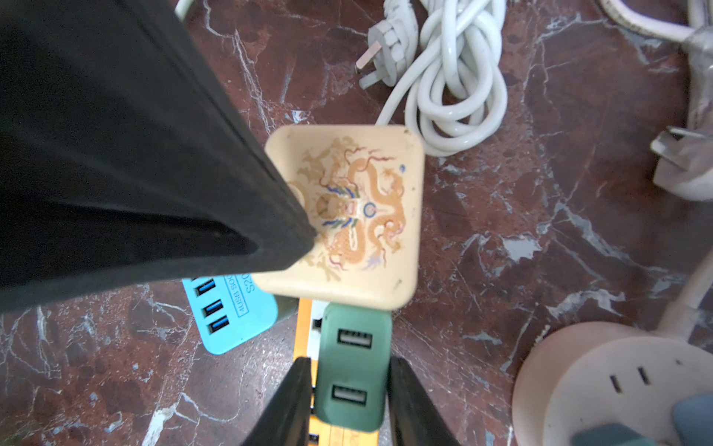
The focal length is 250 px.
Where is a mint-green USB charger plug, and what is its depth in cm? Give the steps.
Location: (355, 339)
Endpoints: (317, 364), (388, 371)
Size in the image = sqrt((388 - 317)^2 + (371 - 364)^2) = 71 px
True size: about 2.4 cm
Distance = focal length * true size / size in the image = 250 * 2.4 / 71 = 8.5 cm
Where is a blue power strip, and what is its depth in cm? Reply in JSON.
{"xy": [234, 309], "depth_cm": 14.4}
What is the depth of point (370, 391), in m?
0.09
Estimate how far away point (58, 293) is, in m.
0.05
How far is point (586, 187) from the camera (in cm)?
15.6
